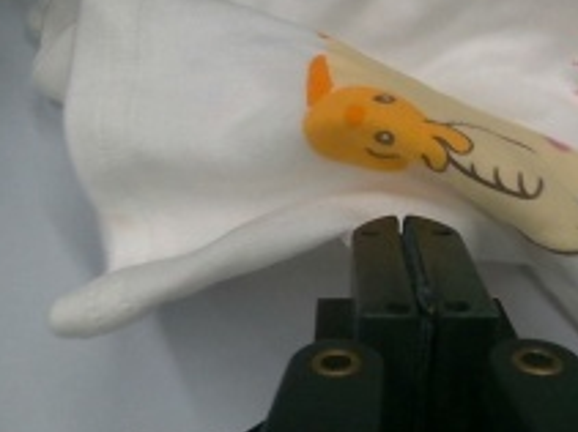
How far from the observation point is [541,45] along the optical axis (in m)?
0.176

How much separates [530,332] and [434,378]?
6.6cm

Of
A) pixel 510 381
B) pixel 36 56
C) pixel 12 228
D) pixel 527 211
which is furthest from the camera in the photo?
pixel 36 56

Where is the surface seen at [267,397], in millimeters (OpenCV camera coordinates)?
(-5, 42, 138)

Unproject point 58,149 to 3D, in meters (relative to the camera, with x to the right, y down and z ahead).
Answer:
(-0.069, -0.020, 0.189)

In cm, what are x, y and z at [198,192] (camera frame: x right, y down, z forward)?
(-1.8, -0.5, 12.2)

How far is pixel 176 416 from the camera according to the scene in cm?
13.8

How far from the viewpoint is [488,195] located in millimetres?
99

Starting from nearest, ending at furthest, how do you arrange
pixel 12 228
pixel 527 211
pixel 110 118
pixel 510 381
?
pixel 510 381, pixel 527 211, pixel 110 118, pixel 12 228

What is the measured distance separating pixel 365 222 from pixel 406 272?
21 mm

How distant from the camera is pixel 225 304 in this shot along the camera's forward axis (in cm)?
15.0

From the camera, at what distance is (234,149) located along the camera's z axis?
0.112 meters

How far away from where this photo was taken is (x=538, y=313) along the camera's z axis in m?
0.134

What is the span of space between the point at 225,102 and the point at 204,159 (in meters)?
0.012

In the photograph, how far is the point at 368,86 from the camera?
10.8 cm

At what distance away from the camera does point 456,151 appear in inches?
3.71

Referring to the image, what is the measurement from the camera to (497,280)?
142 millimetres

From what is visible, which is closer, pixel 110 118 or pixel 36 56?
pixel 110 118

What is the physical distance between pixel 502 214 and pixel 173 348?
85 mm

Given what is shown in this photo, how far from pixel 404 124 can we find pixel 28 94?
0.499 ft

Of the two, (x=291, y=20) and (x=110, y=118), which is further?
(x=291, y=20)

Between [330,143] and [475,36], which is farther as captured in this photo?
[475,36]

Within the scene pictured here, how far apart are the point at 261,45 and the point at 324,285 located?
58mm
